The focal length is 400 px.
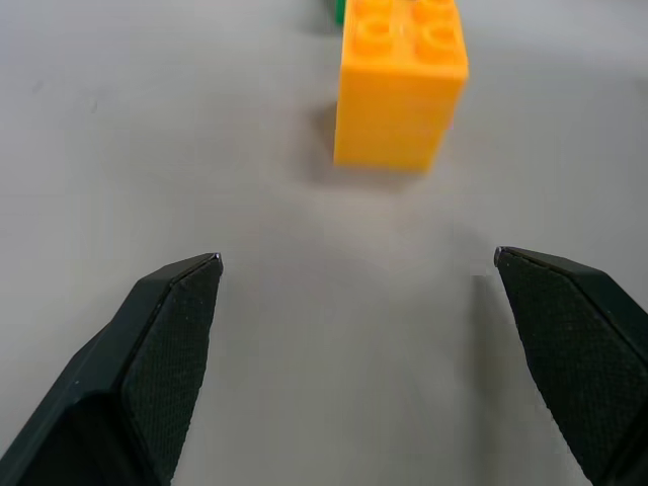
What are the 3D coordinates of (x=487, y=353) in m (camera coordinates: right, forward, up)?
(0.040, 0.097, -0.027)

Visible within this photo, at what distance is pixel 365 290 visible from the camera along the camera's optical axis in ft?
0.339

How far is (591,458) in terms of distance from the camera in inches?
2.58

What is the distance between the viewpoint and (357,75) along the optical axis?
0.095 meters

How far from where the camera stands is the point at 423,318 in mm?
100

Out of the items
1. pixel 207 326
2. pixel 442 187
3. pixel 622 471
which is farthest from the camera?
pixel 442 187

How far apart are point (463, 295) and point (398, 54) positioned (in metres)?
0.062

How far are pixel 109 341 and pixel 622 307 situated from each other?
8.3 centimetres

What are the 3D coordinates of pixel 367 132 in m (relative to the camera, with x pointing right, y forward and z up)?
(0.012, 0.108, 0.030)

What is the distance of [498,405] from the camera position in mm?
90

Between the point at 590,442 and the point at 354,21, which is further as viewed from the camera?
the point at 354,21

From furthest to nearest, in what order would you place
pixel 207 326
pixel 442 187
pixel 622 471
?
pixel 442 187 → pixel 207 326 → pixel 622 471

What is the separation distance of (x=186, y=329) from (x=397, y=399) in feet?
0.158

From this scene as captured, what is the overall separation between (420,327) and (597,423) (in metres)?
0.041

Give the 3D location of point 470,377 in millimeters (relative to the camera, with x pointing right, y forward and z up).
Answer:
(34, 94, -31)

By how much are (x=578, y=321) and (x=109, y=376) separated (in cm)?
7.6

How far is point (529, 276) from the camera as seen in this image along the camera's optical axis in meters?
0.087

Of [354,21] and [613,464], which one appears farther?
[354,21]

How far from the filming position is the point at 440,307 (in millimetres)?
102

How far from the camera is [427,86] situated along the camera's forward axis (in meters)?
0.096

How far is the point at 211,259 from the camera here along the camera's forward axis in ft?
0.303

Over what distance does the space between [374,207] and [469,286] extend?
3.4cm

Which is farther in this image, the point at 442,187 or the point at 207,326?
the point at 442,187
